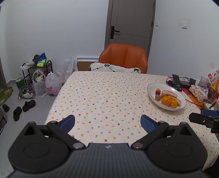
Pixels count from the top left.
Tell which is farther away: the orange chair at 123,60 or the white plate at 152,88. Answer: orange chair
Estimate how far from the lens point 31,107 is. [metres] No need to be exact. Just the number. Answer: 1.2
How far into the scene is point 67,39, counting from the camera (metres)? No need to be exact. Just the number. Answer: 1.5
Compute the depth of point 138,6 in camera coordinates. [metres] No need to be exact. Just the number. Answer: 1.3
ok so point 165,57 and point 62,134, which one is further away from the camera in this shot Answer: point 165,57
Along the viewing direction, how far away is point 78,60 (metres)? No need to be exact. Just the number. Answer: 1.7
